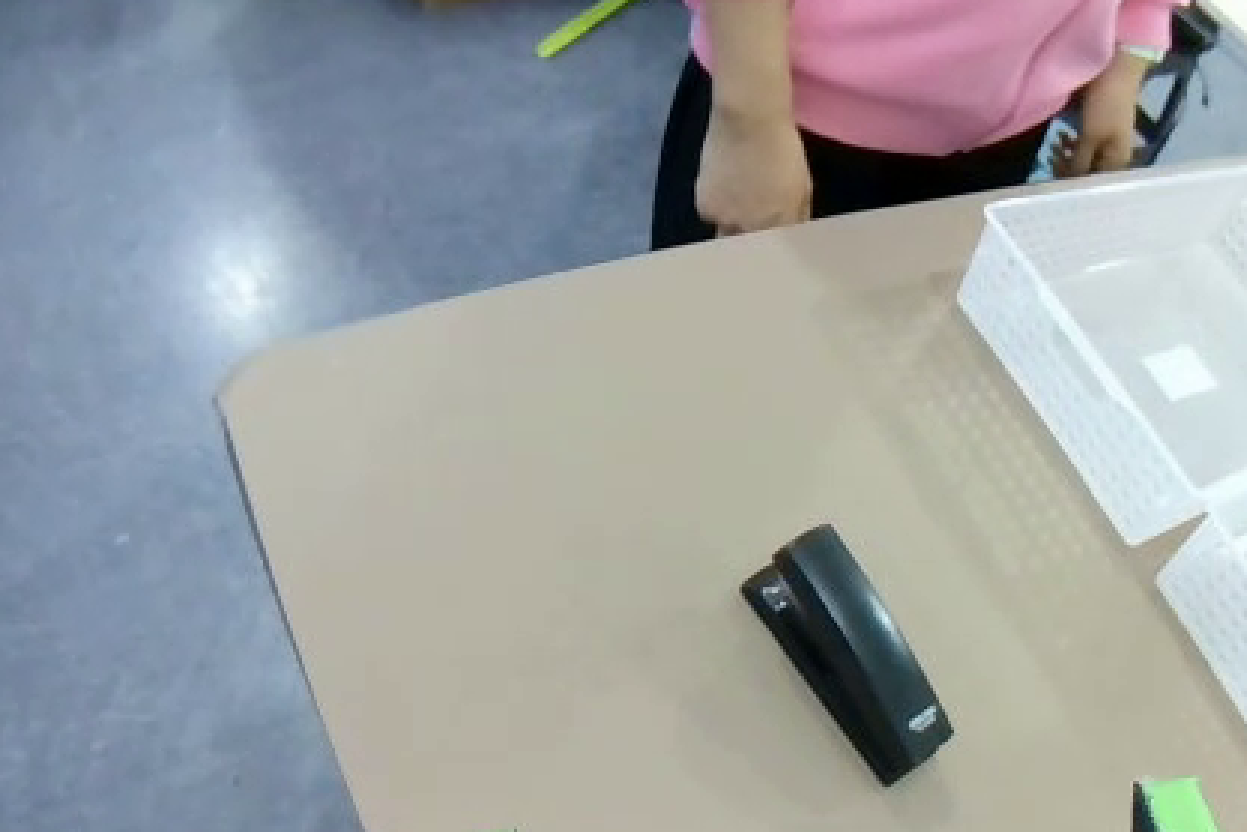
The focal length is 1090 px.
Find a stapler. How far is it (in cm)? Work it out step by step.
Pixel: (847, 650)
Edge pixels: (778, 549), (931, 756)
Apparent size = √((931 - 778)² + (756 - 549)²) = 257 px
Actual size ≈ 11.4 cm
Depth = focal length × actual size / apparent size = 1090 × 11.4 / 257 = 48.4 cm
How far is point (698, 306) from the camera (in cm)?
60.7
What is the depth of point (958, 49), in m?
0.73
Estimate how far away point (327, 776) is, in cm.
126.6
